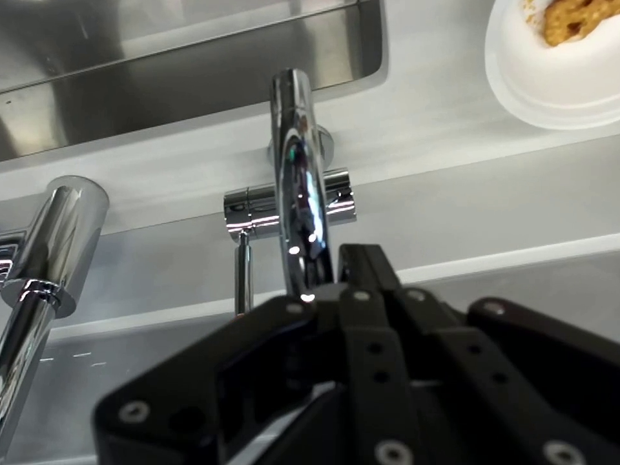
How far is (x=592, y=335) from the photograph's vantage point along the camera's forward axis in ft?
0.377

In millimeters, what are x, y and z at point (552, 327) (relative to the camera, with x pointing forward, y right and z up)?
(117, 57, -23)

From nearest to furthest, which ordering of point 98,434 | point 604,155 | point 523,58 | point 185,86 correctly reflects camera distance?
point 98,434, point 523,58, point 604,155, point 185,86

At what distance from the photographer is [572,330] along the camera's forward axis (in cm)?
11.7

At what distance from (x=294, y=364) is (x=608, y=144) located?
39.1 cm

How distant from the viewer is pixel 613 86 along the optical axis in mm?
334

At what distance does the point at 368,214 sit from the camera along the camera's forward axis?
0.404 meters

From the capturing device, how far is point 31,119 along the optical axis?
1.581ft

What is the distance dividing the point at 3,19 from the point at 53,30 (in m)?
0.050

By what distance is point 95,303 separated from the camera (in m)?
0.391

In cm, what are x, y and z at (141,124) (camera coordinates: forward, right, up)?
(43.5, -15.9, 10.1)

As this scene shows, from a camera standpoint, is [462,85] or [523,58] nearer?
[523,58]

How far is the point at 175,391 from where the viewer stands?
0.088 metres

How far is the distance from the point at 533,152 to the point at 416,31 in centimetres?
15.7

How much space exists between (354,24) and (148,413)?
1.483 feet

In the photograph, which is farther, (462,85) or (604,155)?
(604,155)

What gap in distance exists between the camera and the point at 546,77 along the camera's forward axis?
340 mm

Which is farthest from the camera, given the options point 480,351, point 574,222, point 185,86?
point 185,86

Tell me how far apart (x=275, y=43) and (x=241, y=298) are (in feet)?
0.935

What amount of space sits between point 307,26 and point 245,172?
7.10 inches

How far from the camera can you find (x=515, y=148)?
1.356 ft

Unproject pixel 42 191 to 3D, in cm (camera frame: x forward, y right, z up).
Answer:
(40.5, -23.8, 3.7)

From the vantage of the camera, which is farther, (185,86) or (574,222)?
(185,86)
